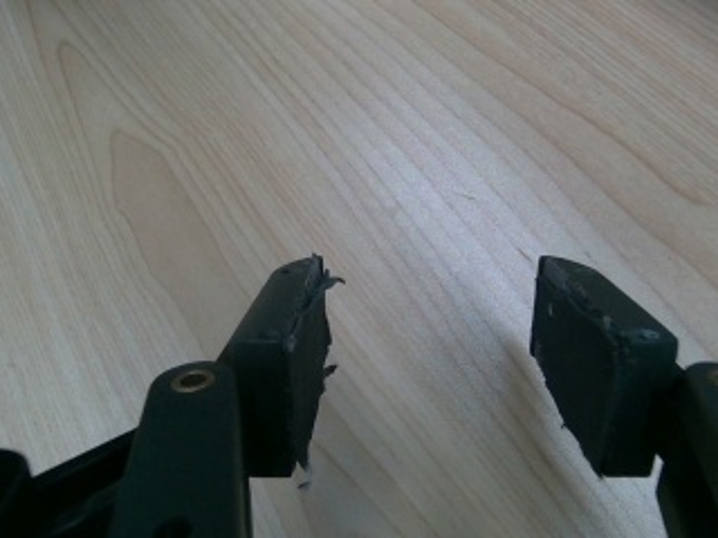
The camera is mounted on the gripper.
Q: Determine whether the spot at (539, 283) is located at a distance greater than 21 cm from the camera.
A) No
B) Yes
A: A)
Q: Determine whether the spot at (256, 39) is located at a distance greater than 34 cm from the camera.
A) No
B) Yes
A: A)
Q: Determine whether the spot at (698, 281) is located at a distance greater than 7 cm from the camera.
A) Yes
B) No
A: A)
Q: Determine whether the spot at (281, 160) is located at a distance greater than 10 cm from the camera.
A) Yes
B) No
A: A)
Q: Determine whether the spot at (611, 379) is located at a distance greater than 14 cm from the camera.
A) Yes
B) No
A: B)
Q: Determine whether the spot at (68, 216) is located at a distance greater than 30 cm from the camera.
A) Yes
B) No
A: B)
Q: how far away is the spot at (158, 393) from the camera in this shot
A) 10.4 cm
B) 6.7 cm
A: B)
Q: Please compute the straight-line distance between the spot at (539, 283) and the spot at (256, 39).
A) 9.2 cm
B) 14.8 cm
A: B)
